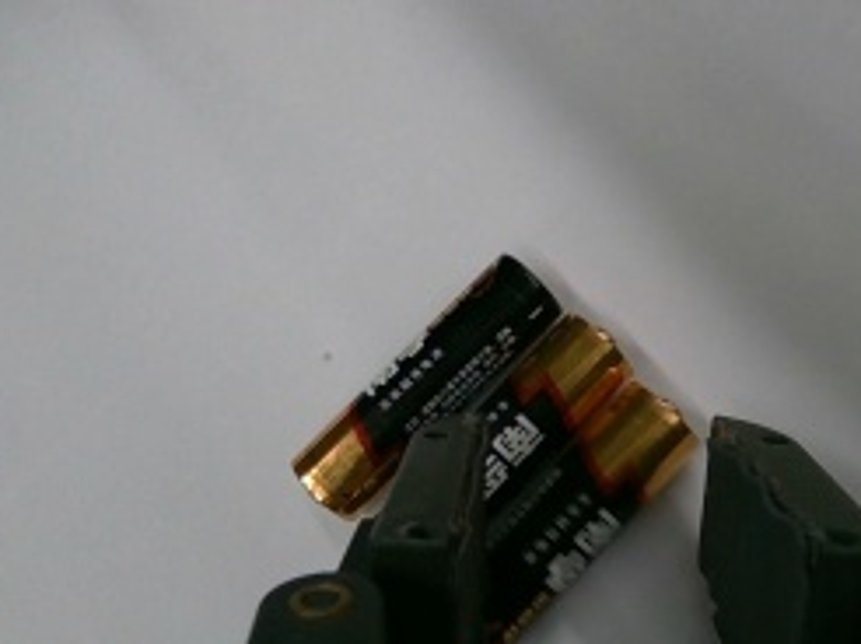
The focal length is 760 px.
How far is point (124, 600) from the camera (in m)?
0.135
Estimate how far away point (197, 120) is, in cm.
15.5
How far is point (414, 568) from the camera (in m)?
0.070
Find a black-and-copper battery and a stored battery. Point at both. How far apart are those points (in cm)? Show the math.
Black-and-copper battery: at (502, 313), depth ≈ 12.0 cm
Stored battery: at (540, 404), depth ≈ 10.9 cm
Offset in the image plane ≈ 1.6 cm
Depth offset = 12.0 - 10.9 = 1.1 cm
Total distance = √(offset in the image plane² + depth offset²) = √(1.6² + 1.1²) = 1.9 cm
